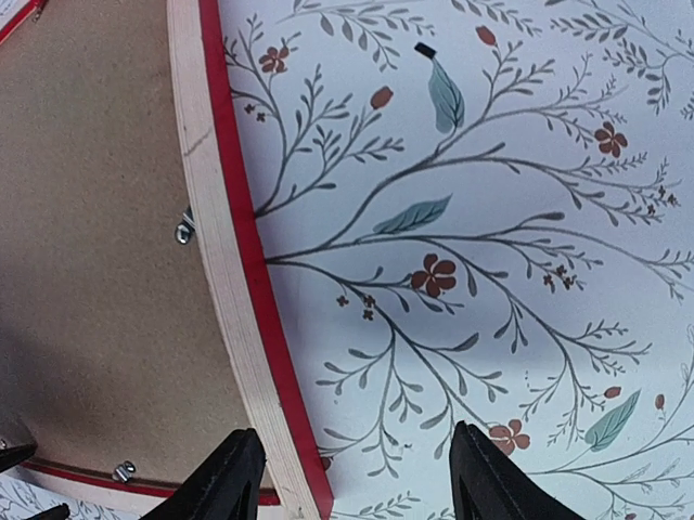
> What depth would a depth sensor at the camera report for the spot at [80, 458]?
15.7 centimeters.
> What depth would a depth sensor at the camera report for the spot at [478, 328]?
12.9 centimeters.
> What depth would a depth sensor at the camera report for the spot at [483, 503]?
6.9 centimeters.
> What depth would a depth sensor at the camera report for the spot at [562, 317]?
12.3 centimeters.
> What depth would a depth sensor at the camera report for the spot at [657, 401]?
11.7 centimeters.
